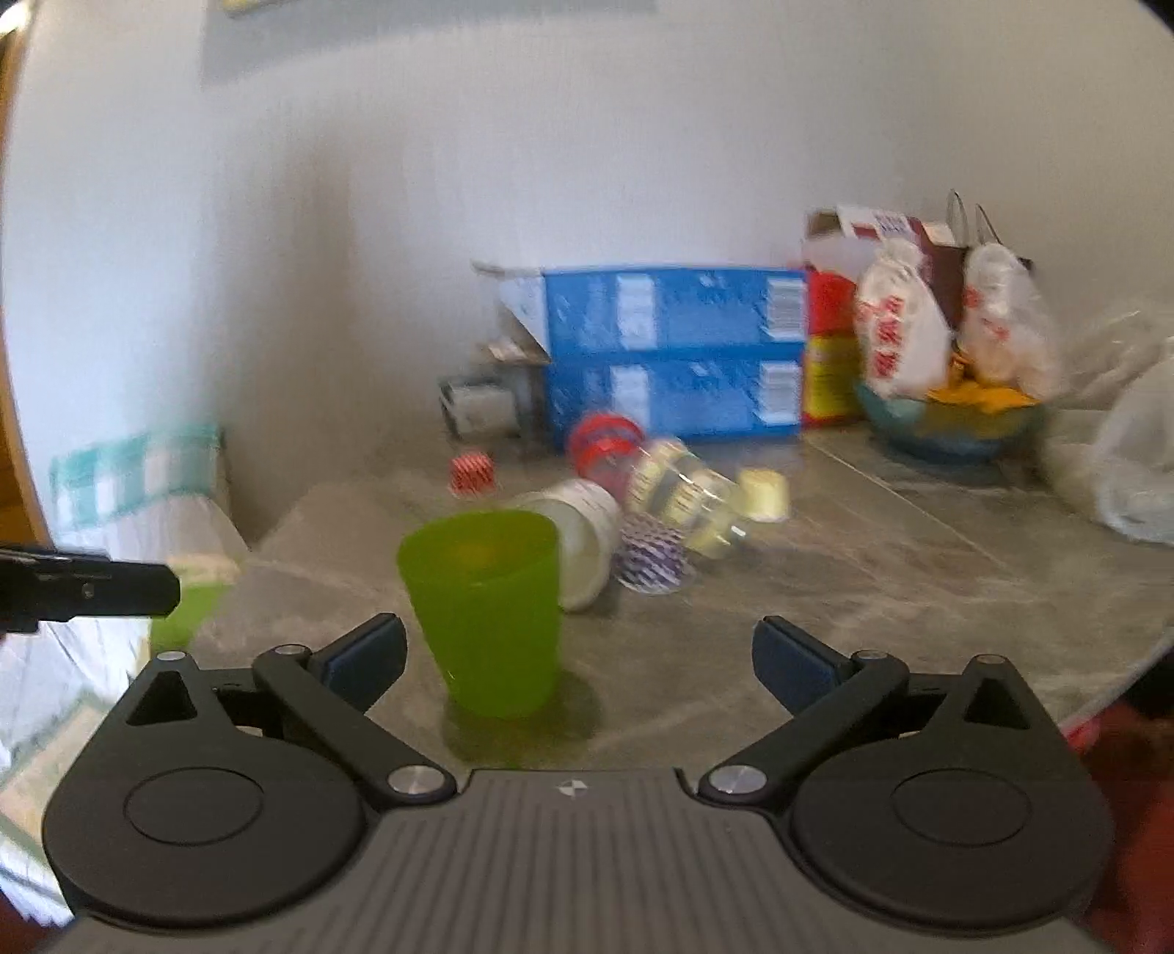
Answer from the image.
I'm curious how wide the green plastic cup at x=499, y=634 is. -> approximately 6.2 centimetres
Between the white paper cup at x=585, y=514 and the green plastic cup at x=499, y=634, which is at greater depth? -> the white paper cup
Let me know the length of the green plastic cup at x=499, y=634. -> approximately 9.8 centimetres
